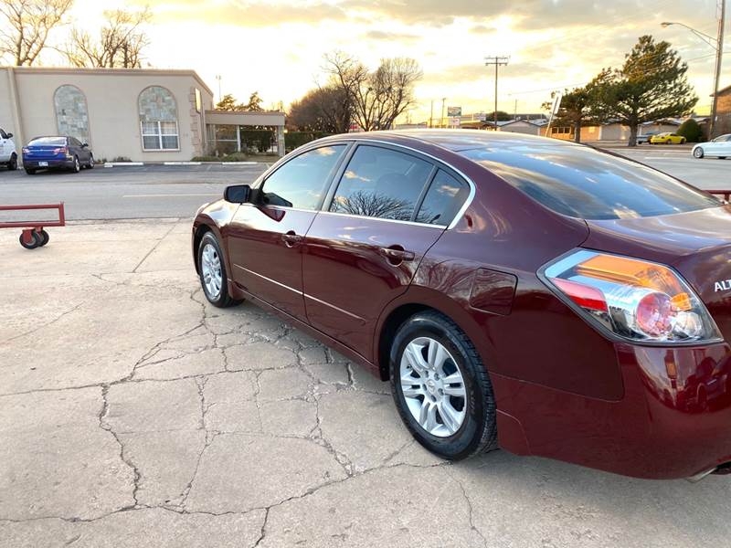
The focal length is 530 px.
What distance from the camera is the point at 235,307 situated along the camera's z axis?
5062mm

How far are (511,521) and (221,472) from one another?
1.38m

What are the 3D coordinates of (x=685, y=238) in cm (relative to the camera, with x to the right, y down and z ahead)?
(127, -14, 212)

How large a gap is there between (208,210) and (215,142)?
3305cm

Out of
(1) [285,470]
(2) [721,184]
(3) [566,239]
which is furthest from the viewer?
(2) [721,184]

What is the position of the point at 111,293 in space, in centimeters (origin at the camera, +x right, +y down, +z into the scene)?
(-265, 21, 559)

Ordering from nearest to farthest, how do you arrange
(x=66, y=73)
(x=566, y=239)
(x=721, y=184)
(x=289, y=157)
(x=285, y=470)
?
(x=566, y=239) → (x=285, y=470) → (x=289, y=157) → (x=721, y=184) → (x=66, y=73)

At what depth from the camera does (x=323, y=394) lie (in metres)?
3.43

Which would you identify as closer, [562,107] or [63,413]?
[63,413]

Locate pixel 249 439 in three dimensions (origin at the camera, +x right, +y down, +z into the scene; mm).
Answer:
(-631, 905, 2918)

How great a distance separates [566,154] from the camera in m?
3.15

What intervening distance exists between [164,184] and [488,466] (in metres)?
17.5

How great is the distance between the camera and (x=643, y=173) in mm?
3123

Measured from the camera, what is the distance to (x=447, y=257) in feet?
8.13

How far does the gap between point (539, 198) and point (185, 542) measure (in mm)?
2099

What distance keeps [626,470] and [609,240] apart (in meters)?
0.88

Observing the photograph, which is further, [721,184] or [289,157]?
[721,184]

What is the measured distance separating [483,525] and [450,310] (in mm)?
927

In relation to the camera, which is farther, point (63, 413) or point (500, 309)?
point (63, 413)

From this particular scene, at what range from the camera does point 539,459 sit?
2764 millimetres

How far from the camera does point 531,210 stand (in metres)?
2.31

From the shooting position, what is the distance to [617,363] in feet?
6.30

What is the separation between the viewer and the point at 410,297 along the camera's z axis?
2.67 m
